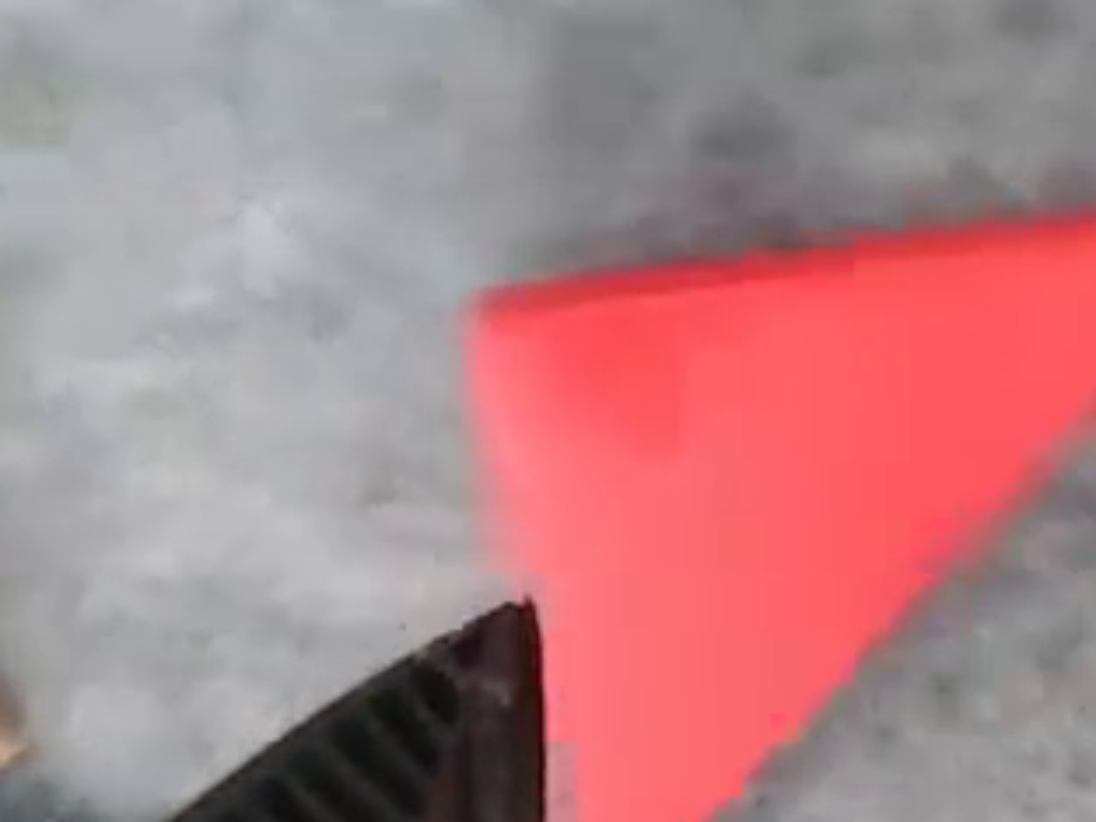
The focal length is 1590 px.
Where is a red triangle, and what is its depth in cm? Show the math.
Pixel: (744, 456)
Edges: (621, 273), (936, 576)
Apparent span = sqrt((936 - 621)**2 + (576 - 273)**2) = 437 px
Real span ~ 4.1 cm
Distance from the camera = focal length * real span / apparent span = 1590 * 4.1 / 437 = 14.9 cm
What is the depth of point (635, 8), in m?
0.13
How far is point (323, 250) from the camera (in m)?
0.14
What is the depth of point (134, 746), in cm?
17.0
